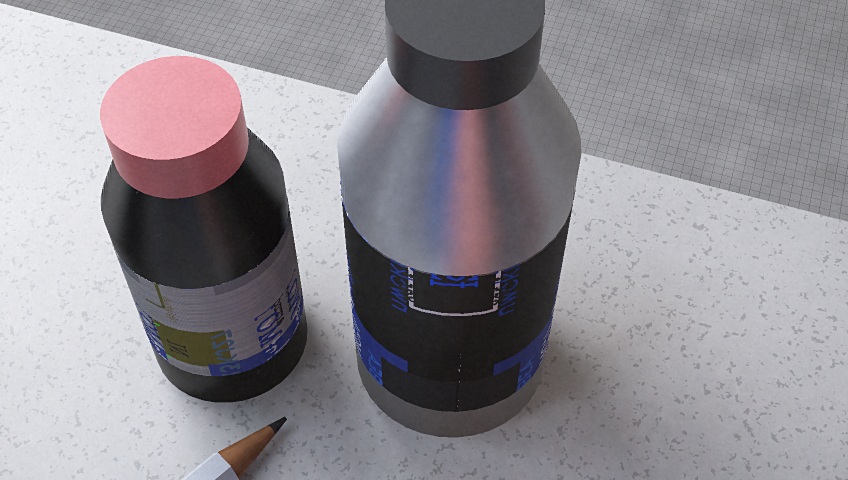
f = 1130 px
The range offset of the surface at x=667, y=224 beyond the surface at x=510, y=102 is 12.4 centimeters.
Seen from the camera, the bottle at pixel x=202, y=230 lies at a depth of 24.9 centimeters.
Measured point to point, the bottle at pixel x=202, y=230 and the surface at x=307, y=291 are 8.1 centimeters apart.
